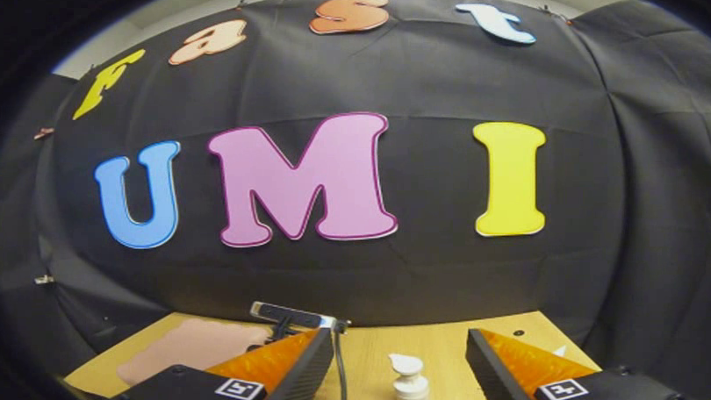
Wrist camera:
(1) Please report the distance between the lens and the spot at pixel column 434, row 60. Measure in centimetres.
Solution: 43.2cm
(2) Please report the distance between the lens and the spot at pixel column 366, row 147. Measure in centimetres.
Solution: 47.1cm
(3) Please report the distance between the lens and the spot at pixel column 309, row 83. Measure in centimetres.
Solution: 45.1cm
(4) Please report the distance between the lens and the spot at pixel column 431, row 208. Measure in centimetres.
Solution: 48.4cm
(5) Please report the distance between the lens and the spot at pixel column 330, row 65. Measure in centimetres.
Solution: 44.2cm
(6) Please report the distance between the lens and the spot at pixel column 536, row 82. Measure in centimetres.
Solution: 42.1cm
